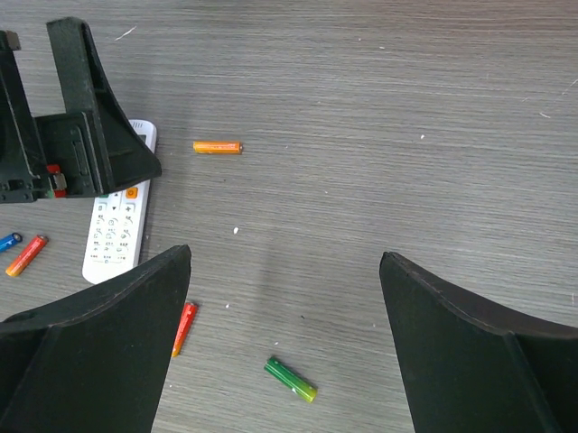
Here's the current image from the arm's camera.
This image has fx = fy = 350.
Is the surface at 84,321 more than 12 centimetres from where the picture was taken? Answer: Nope
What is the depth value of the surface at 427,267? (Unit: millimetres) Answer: ~268 millimetres
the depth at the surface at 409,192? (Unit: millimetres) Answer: ~281 millimetres
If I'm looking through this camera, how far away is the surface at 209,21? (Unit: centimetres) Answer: ~34.2 centimetres
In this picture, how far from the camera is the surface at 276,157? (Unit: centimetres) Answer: ~30.4 centimetres
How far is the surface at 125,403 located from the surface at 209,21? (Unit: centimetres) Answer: ~34.7 centimetres
